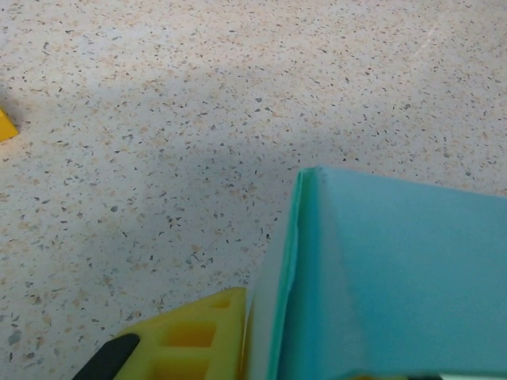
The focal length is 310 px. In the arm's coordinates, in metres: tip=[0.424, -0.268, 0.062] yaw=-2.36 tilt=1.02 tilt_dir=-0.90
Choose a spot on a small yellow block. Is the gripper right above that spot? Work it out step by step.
Small yellow block: pixel (8, 130)
Where the gripper would land: (237, 323)
Offset right in the picture ≈ -0.121 m
Offset up in the picture ≈ 0.085 m
Picture right, in the arm's axes = (cos(yaw), sin(yaw)) = (cos(-2.36), sin(-2.36)) = (-0.710, -0.704)
Picture up, in the arm's axes = (-sin(yaw), cos(yaw)) = (0.704, -0.710)
Move = offset right * picture right + offset up * picture up = -0.121 * (-0.710, -0.704) + 0.085 * (0.704, -0.710) = (0.146, 0.025) m
Target = tip + move = (0.424, -0.268) + (0.146, 0.025) = (0.570, -0.243) m
Distance to move = sqrt(0.146^2 + 0.025^2) = 0.148 m
Lined up (within 0.02 m)? 0.148 >= 0.02, so no
